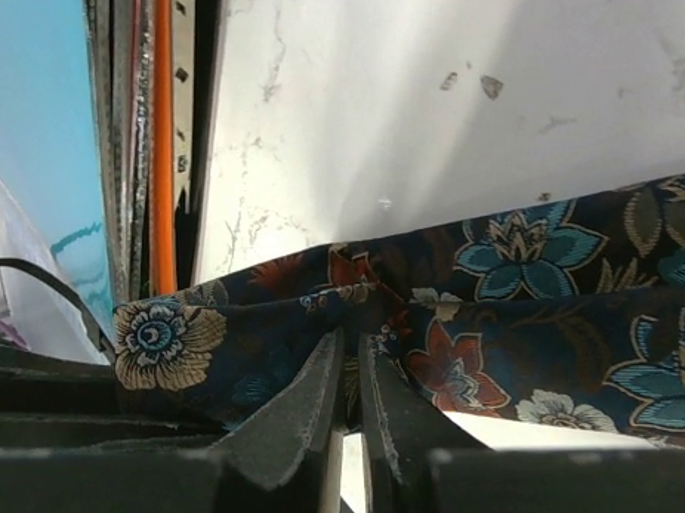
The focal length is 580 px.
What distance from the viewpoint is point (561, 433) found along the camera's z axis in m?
0.147

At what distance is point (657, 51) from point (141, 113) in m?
0.159

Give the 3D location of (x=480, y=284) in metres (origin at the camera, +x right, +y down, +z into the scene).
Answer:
(0.034, 0.007, 0.143)

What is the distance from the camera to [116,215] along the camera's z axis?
0.226m

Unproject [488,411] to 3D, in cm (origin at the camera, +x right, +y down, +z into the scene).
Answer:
(3.7, 3.9, 14.4)

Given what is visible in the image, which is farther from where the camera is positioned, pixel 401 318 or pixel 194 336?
pixel 401 318

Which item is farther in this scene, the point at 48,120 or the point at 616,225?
the point at 48,120

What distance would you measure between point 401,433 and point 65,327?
0.456 m

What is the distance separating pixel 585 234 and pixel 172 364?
9.1 centimetres

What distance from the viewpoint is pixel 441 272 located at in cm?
15.1

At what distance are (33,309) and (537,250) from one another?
1.744ft

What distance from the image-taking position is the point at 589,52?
111 mm

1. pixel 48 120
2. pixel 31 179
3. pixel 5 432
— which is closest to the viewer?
pixel 5 432

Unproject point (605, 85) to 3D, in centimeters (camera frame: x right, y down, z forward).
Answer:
(5.1, -3.3, 11.1)

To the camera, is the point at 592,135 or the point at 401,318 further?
the point at 401,318

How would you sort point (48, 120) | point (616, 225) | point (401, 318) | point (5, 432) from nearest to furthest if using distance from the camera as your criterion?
point (5, 432)
point (616, 225)
point (401, 318)
point (48, 120)

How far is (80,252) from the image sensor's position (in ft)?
0.890

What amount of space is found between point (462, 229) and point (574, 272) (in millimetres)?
30

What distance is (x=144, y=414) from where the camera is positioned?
12.4 centimetres

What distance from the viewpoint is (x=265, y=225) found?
21.5 cm

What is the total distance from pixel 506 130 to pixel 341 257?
0.066m

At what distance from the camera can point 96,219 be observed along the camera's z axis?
23.0 cm

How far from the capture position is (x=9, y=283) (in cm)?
57.7
